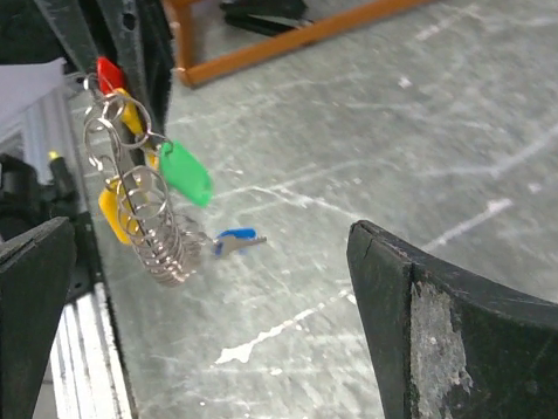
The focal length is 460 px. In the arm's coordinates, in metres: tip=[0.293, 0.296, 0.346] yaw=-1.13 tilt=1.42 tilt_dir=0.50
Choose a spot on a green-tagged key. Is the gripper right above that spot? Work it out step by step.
Green-tagged key: pixel (181, 170)
Where the gripper would land: (369, 361)
Error right in the picture ≈ -0.061 m
Error up in the picture ≈ 0.077 m
Picture right, in the arm's axes = (cos(yaw), sin(yaw)) = (cos(-1.13), sin(-1.13)) = (0.427, -0.904)
Picture up, in the arm's axes = (-sin(yaw), cos(yaw)) = (0.904, 0.427)
Move = error right × picture right + error up × picture up = -0.061 × (0.427, -0.904) + 0.077 × (0.904, 0.427) = (0.044, 0.088) m
New position = tip + move = (0.293, 0.296) + (0.044, 0.088) = (0.337, 0.384) m
Distance to move = √(0.044² + 0.088²) = 0.098 m
Lined up (within 0.02 m)? 0.098 ≥ 0.02, so no
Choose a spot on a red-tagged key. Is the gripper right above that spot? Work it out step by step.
Red-tagged key: pixel (109, 73)
Where the gripper would land: (369, 361)
Error right in the picture ≈ -0.078 m
Error up in the picture ≈ 0.113 m
Picture right, in the arm's axes = (cos(yaw), sin(yaw)) = (cos(-1.13), sin(-1.13)) = (0.427, -0.904)
Picture up, in the arm's axes = (-sin(yaw), cos(yaw)) = (0.904, 0.427)
Move = error right × picture right + error up × picture up = -0.078 × (0.427, -0.904) + 0.113 × (0.904, 0.427) = (0.069, 0.119) m
New position = tip + move = (0.293, 0.296) + (0.069, 0.119) = (0.362, 0.415) m
Distance to move = √(0.069² + 0.119²) = 0.138 m
Lined up (within 0.02 m)? 0.138 ≥ 0.02, so no
